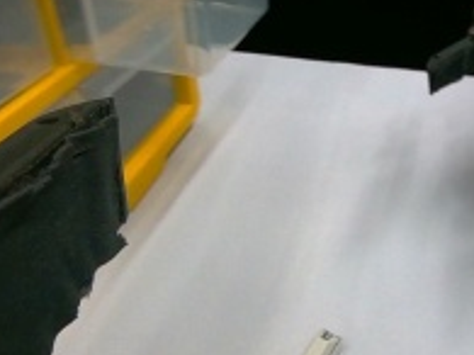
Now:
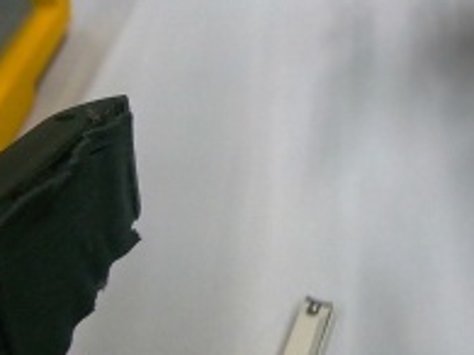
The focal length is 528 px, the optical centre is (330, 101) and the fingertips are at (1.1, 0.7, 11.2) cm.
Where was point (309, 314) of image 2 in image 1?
[323, 338]
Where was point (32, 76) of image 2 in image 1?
[166, 151]
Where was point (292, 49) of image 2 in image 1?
[351, 159]
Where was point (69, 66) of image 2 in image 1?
[189, 148]
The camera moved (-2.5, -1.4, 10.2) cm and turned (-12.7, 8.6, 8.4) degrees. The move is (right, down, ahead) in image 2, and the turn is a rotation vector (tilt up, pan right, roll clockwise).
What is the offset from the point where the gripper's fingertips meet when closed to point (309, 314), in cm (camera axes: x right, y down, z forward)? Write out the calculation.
In image 1: (323, 338)
Lens distortion: small
Corrected for the turn = (323, 338) rotated by (12.7, -8.6, -8.4) degrees = (271, 214)
Shift in y = 214 - 314 = -100 px
Pixels from centre = 214 - 101 = 113 px
Depth = (focal length * move down - pixels from centre * move ahead) / shift = (528 * (-1.4) - 113 * 10.2) / (-100) = (-739.2 - 1152.6) / (-100) = -1891.8 / (-100) = 18.9 cm
Right of the camera = (x - centre x) * depth / focal length = (309 - 330) * 18.9 / 528 = -0.8 cm
Down from the camera = (y - centre y) * depth / focal length = (314 - 101) * 18.9 / 528 = 7.6 cm
From the fingertips = (right, down, depth) - fingertips = (-0.8, 7.6, 18.9) - (1.1, 0.7, 11.2) = (-1.9, 6.9, 7.7) cm
Between the fingers? no
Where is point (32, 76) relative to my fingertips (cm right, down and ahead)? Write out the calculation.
In image 1: (166, 151)
Lens distortion: small
Corrected for the turn = (166, 151) rotated by (12.7, -8.6, -8.4) degrees = (76, 64)
Shift in x = 76 - 32 = 44 px
Pixels from centre = 76 - 330 = -254 px
Depth = (focal length * move right - pixels from centre * move ahead) / shift = (528 * (-2.5) - (-254) * 10.2) / 44 = (-1320 - (-2590.8)) / 44 = 1270.8 / 44 = 28.9 cm
Right of the camera = (x - centre x) * depth / focal length = (32 - 330) * 28.9 / 528 = -16.3 cm
Down from the camera = (y - centre y) * depth / focal length = (76 - 101) * 28.9 / 528 = -1.4 cm
From the fingertips = (right, down, depth) - fingertips = (-16.3, -1.4, 28.9) - (1.1, 0.7, 11.2) = (-17.4, -2.1, 17.7) cm
Between the fingers? no
